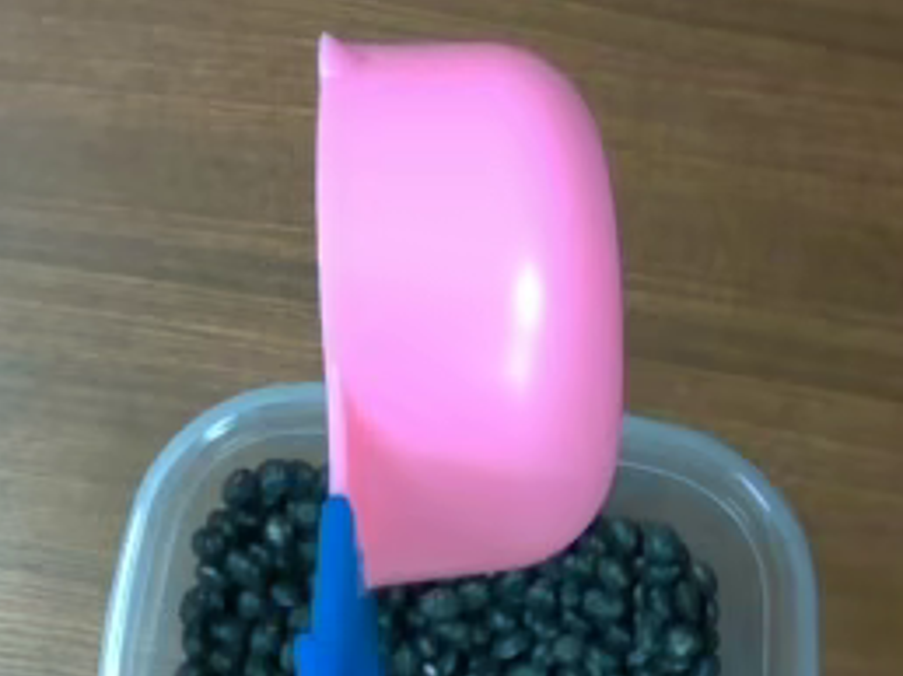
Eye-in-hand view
In real life, the pink scoop at (467,236) is about 6 centimetres long.
The real width of the pink scoop at (467,236) is roughly 3 centimetres.
Measured from the camera, the pink scoop at (467,236) is 13 centimetres away.
